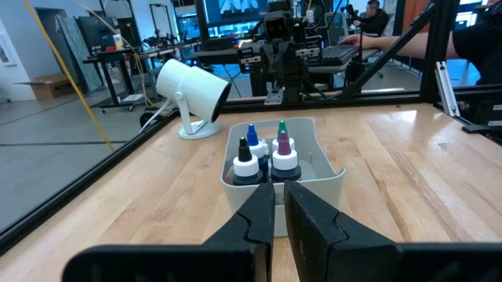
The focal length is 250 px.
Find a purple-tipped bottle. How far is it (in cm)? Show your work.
Position in the image: (286, 169)
Endpoints: (272, 156), (297, 156)
Size in pixels = 297 − 272 = 25 px
True size ≈ 2.8 cm
Depth = focal length × true size / size in pixels = 250 × 2.8 / 25 = 28.0 cm
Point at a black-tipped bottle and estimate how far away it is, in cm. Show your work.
Position in the image: (248, 175)
Endpoints: (247, 146), (247, 185)
Size in pixels = 185 − 146 = 39 px
True size ≈ 4.3 cm
Depth = focal length × true size / size in pixels = 250 × 4.3 / 39 = 27.6 cm
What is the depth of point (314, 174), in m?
0.423
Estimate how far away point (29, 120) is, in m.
4.010
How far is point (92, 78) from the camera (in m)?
4.157
